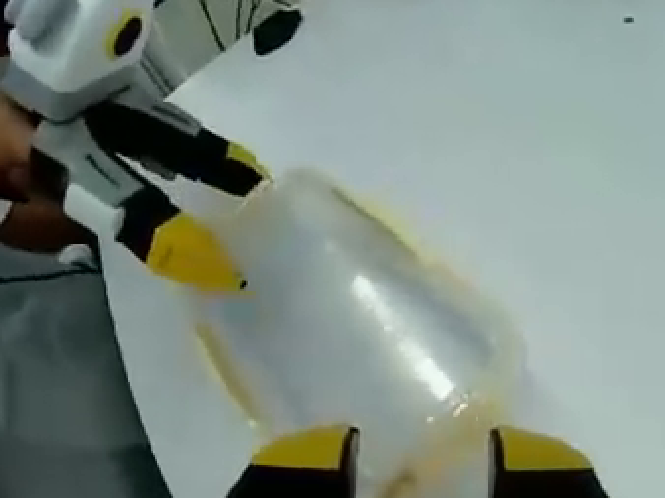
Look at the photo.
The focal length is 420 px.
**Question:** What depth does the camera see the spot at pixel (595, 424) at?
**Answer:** In camera coordinates, the spot at pixel (595, 424) has a depth of 16.7 centimeters.

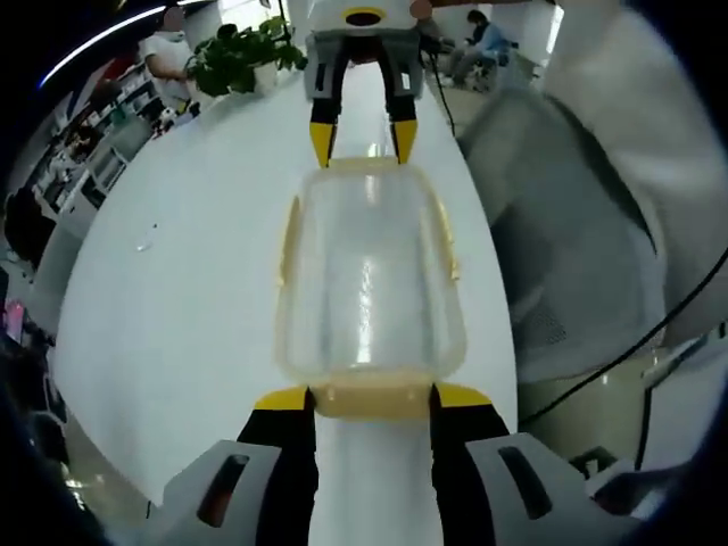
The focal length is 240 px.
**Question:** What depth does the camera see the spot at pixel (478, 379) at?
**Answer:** In camera coordinates, the spot at pixel (478, 379) has a depth of 21.6 centimeters.

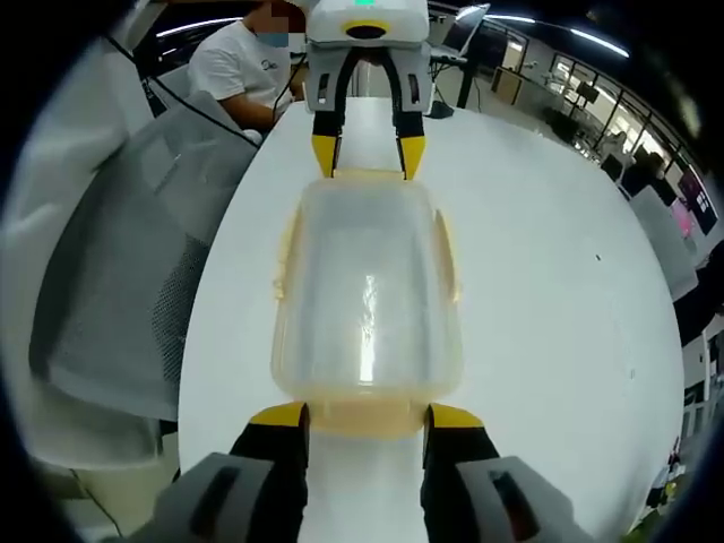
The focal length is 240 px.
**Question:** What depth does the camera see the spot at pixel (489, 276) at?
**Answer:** In camera coordinates, the spot at pixel (489, 276) has a depth of 23.5 centimeters.

